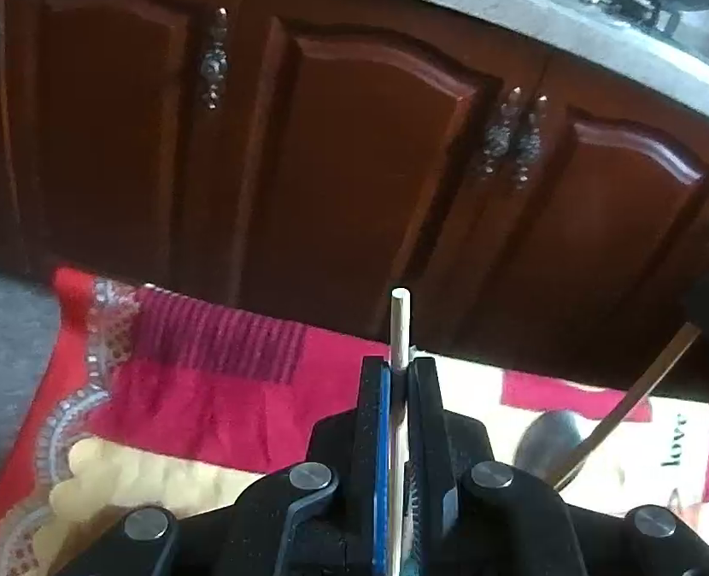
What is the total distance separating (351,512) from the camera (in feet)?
0.254

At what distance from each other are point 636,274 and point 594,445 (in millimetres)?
735

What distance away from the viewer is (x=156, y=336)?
0.390 meters

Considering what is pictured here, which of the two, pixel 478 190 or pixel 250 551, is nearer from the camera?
pixel 250 551

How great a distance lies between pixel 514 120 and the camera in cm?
66.2

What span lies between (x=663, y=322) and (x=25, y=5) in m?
1.228

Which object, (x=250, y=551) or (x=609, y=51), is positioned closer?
(x=250, y=551)

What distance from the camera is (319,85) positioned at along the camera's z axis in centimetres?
65.9

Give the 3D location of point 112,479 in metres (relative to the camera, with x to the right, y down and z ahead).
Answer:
(-0.175, 0.139, 0.335)

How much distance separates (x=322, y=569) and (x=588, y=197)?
0.771 meters

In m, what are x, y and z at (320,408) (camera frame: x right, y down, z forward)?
(-0.026, 0.091, 0.389)

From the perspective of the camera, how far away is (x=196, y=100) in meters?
0.687

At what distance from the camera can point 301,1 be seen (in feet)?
1.906

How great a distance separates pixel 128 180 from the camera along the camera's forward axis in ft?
2.593

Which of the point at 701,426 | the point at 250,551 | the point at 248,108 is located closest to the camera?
the point at 250,551

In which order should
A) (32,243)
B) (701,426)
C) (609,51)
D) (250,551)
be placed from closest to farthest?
(250,551) < (701,426) < (609,51) < (32,243)

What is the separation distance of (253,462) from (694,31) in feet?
4.410

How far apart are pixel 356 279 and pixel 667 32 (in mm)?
758

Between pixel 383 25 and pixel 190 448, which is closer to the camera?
pixel 190 448

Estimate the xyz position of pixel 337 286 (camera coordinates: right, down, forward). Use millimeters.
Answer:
(-28, -2, 900)

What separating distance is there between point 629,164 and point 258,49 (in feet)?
1.805

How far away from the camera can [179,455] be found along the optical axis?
35.9 centimetres

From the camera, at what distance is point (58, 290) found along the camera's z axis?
0.385m
